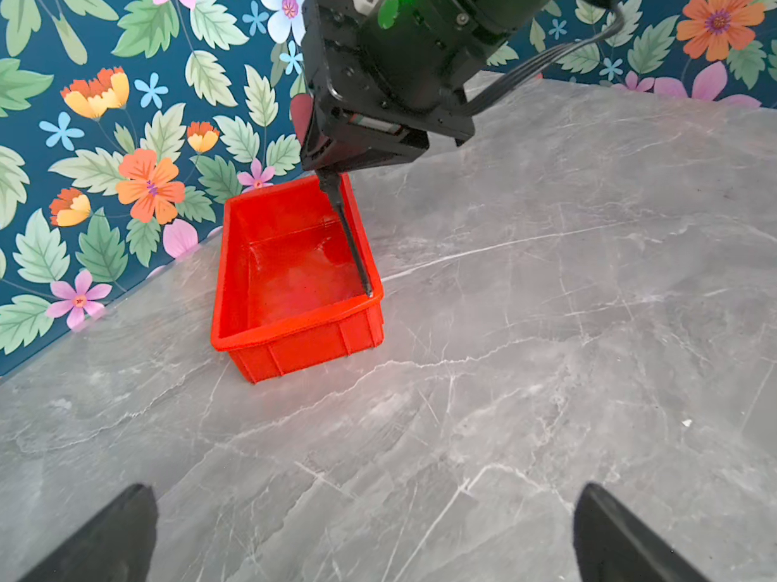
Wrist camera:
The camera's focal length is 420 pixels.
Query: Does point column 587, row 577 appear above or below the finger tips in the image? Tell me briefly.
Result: In the image, point column 587, row 577 is below the finger tips.
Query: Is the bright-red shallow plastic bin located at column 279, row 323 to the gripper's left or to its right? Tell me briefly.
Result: Looks like left.
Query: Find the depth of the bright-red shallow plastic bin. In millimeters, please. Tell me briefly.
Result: Close to 316 mm.
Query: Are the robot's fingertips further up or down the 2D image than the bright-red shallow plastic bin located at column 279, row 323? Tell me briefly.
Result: In the 2D image, the robot's fingertips appear further down.
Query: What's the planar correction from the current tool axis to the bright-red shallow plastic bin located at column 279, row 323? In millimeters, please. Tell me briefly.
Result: You'd move 72 mm left and 93 mm down.
